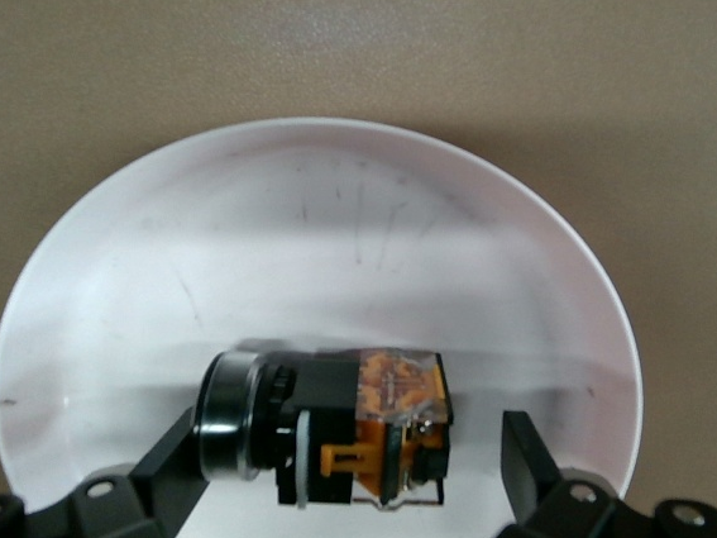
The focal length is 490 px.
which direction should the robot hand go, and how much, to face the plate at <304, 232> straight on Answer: Shift it 16 mm left and 65 mm up.
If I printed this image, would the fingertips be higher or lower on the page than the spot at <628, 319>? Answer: The fingertips are lower in the image.
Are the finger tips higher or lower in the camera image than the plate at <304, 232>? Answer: The finger tips are lower in the camera image.
